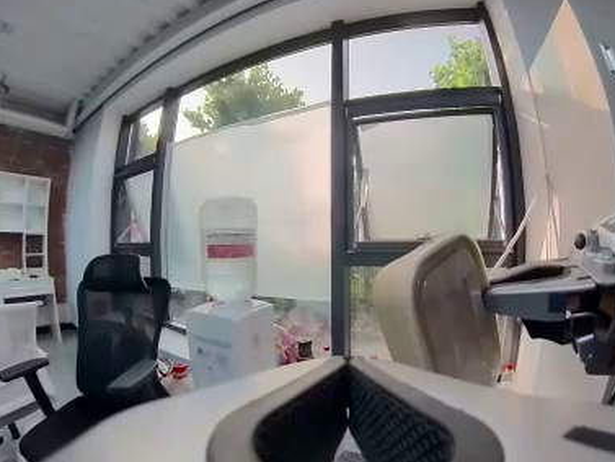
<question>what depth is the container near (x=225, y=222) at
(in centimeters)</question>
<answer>~100.7 cm</answer>
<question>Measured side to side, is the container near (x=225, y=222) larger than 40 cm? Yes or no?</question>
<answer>no</answer>
